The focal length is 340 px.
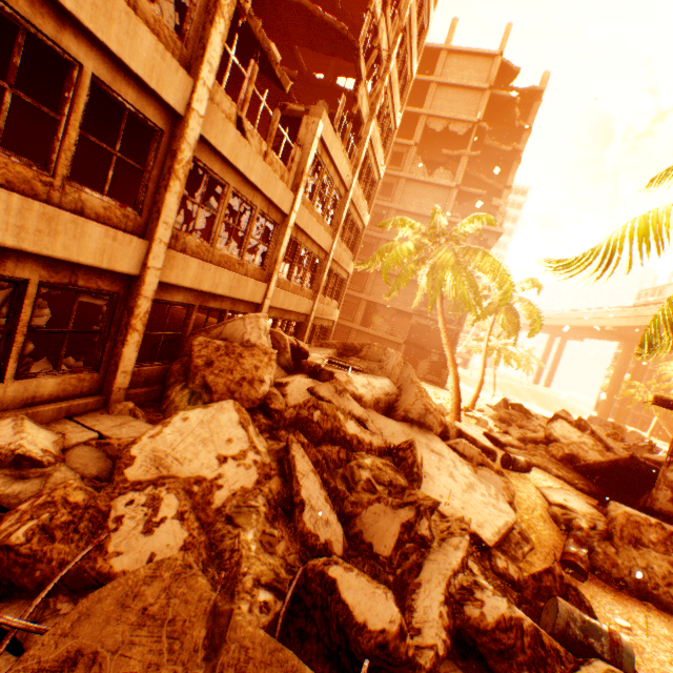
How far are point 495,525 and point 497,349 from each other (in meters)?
38.0

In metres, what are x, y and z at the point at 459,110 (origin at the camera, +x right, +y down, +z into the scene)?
(11.67, -21.49, 32.06)

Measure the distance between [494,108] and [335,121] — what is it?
97.5 ft

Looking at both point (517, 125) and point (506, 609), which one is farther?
point (517, 125)

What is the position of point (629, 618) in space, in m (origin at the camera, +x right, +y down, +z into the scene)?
(5.78, 5.57, 6.64)

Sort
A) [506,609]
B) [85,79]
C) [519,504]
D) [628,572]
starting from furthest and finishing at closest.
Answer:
1. [519,504]
2. [628,572]
3. [85,79]
4. [506,609]

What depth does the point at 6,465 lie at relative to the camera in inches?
170

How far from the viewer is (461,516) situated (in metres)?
6.26

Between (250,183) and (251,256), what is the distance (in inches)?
556

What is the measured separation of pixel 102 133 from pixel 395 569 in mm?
12349

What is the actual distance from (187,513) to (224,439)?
4.13ft

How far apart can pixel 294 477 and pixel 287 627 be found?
5.42 ft

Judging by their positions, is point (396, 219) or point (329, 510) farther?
point (396, 219)

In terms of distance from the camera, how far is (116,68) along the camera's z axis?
16.2 feet

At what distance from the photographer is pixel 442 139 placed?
116 ft

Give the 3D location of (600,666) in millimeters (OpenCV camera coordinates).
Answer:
(2405, 2998, 3061)

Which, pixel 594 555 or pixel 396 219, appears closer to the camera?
pixel 594 555

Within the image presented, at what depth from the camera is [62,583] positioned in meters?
3.14

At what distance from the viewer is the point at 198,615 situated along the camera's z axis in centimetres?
215

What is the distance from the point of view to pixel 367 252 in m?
42.5

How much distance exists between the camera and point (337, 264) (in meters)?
17.9

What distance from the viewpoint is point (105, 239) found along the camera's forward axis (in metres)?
5.47

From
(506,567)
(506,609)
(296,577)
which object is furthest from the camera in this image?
(506,567)
